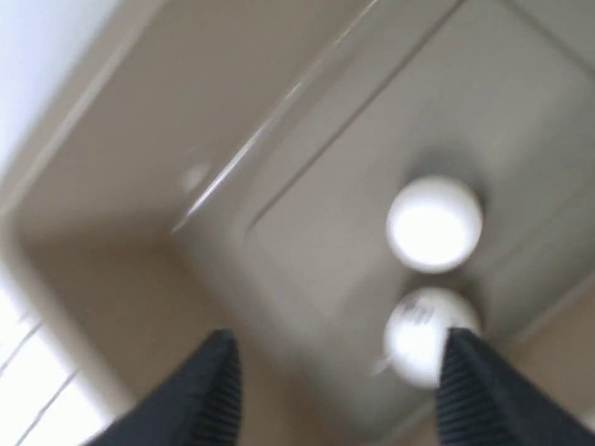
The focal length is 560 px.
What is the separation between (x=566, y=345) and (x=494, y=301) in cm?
3.3

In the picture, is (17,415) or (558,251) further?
(17,415)

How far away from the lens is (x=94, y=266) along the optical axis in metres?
0.26

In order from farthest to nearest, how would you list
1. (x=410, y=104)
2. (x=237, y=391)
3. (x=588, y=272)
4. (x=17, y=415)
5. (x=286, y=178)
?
(x=17, y=415) > (x=286, y=178) > (x=410, y=104) > (x=588, y=272) > (x=237, y=391)

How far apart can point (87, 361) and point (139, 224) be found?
0.08 meters

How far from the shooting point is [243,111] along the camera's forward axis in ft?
0.89

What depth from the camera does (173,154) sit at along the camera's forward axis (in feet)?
0.85

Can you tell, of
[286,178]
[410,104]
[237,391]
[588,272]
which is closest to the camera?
[237,391]

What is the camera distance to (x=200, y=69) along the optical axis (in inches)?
9.02

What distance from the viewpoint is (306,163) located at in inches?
11.01

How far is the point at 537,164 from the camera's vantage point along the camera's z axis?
0.24m

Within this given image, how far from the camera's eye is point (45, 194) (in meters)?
0.23

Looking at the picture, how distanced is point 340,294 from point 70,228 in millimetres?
125

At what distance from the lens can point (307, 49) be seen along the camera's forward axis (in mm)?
264

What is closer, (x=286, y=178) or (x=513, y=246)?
(x=513, y=246)

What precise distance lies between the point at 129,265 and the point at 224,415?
7.46 inches

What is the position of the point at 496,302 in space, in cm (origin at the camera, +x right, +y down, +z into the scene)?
(8.8, 3.5, 24.3)

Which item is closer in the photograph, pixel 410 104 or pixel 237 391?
pixel 237 391

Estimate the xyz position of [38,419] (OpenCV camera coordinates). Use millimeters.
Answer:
(-157, 120, 348)

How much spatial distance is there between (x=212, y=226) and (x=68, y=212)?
0.08 m

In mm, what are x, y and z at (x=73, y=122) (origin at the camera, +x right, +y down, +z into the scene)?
(-81, -37, 209)

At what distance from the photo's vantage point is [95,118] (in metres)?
0.21

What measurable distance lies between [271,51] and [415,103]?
0.07 m
